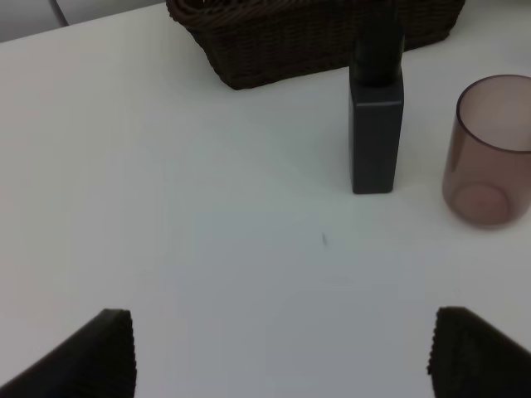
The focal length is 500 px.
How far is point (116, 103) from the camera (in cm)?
52.3
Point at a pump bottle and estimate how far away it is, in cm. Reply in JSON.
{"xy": [377, 123], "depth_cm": 35.5}
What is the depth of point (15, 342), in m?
0.383
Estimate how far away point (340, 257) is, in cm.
39.4
